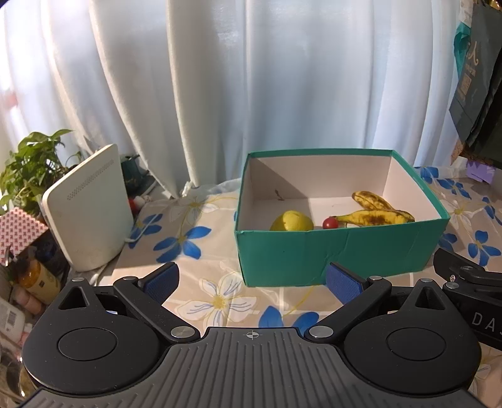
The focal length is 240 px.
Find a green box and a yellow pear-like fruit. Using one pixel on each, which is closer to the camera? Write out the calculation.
Green box: at (312, 182), depth: about 44.4 cm
Yellow pear-like fruit: at (291, 220), depth: about 33.7 cm
Comparison: 33.7 < 44.4
Closer to the camera: yellow pear-like fruit
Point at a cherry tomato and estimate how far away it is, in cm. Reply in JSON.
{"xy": [328, 221], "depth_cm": 37.7}
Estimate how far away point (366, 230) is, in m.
0.239
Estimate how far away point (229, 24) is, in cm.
36.3
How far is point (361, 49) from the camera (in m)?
0.392
